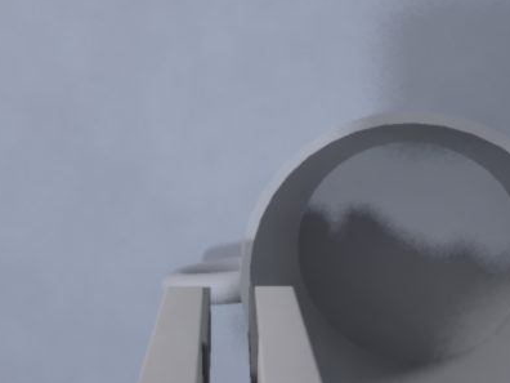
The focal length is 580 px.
Q1. Looking at this frame, should the TCP go left to align with the spot at pixel (x=313, y=66)? Format: JSON
A1. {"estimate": false}

Q2. Please report the left/right offset of the mug from the gripper. I need it in m. Format: JSON Use signs: + is right.
A2. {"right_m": 0.073}

Q3. Relative to where the hand is now, is the spot at pixel (x=428, y=369) left or right? Format: JSON
A3. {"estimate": "right"}

Q4. How far is the spot at pixel (x=125, y=308) displaced sideways from the gripper fingers? I need it in m. Format: JSON Positive means right.
A4. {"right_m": -0.045}

Q5. In camera terms, does the TCP go up or down to point at the spot at pixel (x=313, y=66)? Format: JSON
A5. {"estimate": "up"}

